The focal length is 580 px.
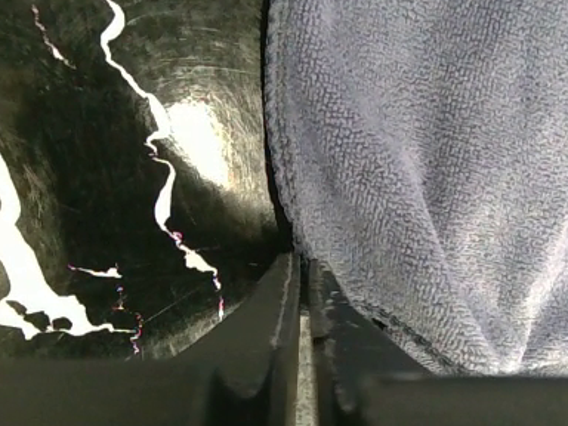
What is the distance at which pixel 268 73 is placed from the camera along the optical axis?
136 mm

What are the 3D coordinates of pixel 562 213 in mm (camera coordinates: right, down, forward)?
(81, 0, 163)

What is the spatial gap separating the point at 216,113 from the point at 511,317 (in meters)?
0.10

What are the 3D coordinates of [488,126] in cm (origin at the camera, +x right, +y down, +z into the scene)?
(5.5, -2.3, 15.1)

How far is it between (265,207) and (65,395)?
4.48 inches

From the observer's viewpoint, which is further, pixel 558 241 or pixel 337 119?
pixel 558 241

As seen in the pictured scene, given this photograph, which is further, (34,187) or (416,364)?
(34,187)

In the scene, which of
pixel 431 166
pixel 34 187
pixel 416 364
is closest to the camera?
pixel 416 364

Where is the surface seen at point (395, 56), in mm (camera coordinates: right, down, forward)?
(28, -39, 143)

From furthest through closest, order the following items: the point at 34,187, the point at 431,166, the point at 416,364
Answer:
the point at 431,166
the point at 34,187
the point at 416,364

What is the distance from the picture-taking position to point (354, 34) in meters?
0.14

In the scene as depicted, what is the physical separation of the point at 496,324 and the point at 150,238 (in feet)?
0.34

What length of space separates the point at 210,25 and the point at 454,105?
0.215ft

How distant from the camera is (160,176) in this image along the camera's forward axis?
136 millimetres

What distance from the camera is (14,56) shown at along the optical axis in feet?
0.39

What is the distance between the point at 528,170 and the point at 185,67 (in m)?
0.10

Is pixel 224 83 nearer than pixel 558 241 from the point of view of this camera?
Yes

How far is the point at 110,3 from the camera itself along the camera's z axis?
0.402 feet

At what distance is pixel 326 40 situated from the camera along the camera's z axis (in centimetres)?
13.7

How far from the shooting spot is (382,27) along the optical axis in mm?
141

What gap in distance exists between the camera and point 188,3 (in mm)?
128

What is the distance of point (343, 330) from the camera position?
9.9cm
